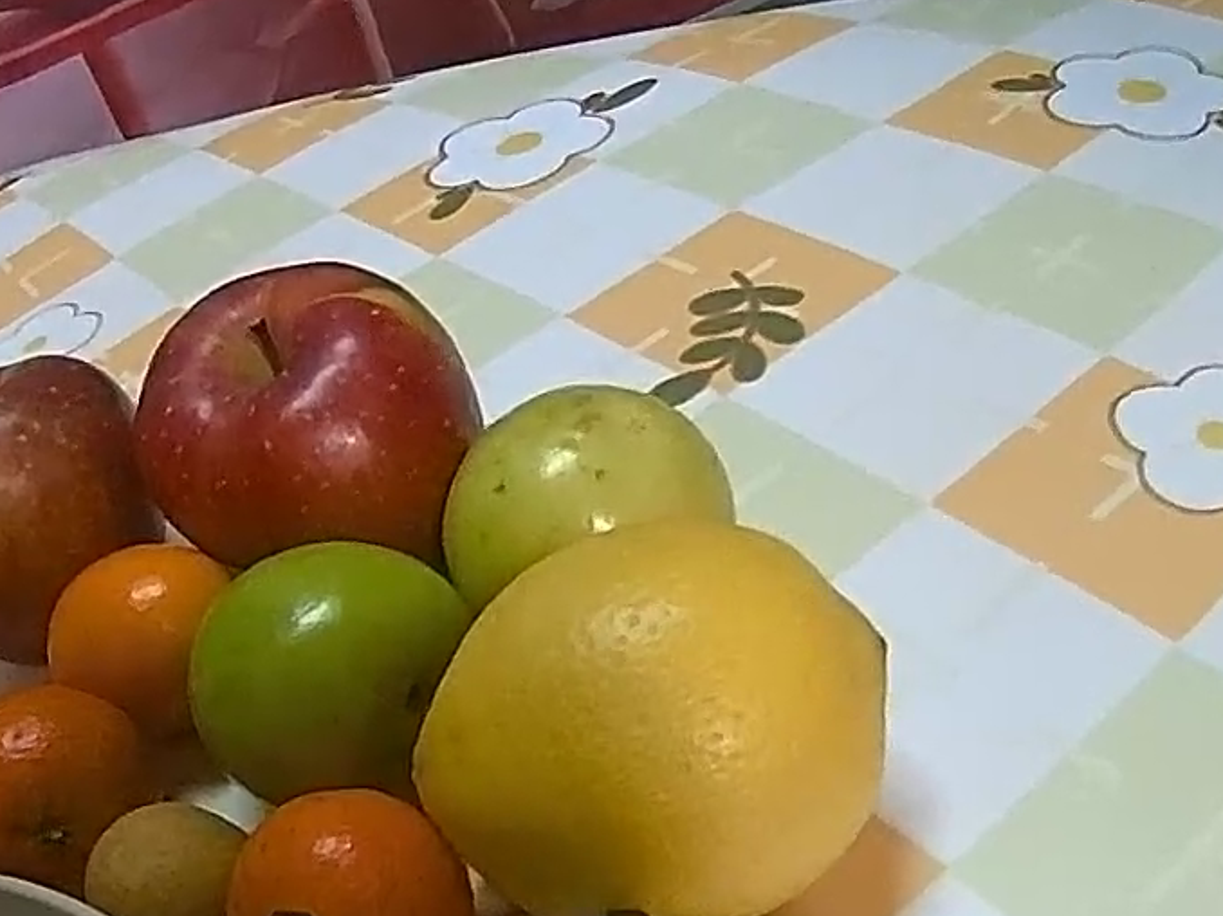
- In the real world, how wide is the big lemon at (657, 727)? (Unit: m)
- 0.058m
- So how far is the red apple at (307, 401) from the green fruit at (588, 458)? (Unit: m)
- 0.051m
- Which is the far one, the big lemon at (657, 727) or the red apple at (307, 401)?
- the red apple
